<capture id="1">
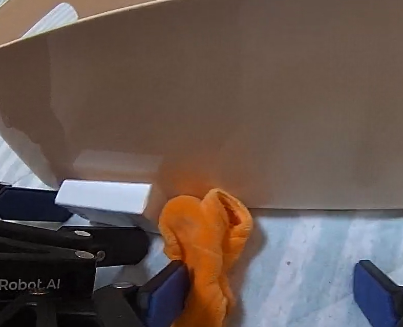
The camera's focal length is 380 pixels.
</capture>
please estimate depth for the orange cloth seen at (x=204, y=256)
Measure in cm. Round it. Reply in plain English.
13 centimeters, roughly.

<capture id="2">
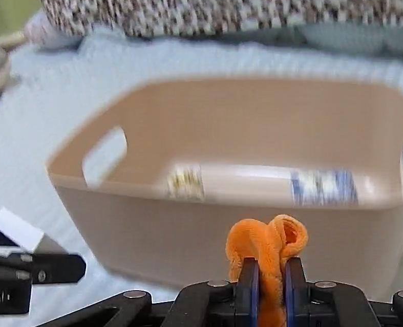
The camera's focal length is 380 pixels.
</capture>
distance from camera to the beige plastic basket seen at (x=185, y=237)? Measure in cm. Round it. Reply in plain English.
Estimated at 26 centimeters.

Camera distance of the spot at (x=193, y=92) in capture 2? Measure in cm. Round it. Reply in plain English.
It's about 42 centimeters away.

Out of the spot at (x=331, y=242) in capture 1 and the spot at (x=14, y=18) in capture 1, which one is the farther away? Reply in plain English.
The spot at (x=14, y=18) in capture 1 is farther.

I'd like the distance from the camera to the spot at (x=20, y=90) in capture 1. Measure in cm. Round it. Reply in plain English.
15 centimeters or so.

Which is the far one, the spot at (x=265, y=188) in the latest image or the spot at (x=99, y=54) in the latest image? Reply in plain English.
It would be the spot at (x=99, y=54) in the latest image.

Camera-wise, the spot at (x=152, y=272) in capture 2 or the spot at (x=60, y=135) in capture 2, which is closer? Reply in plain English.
Pretty sure it's the spot at (x=152, y=272) in capture 2.

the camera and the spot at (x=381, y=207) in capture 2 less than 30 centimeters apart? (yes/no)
Yes

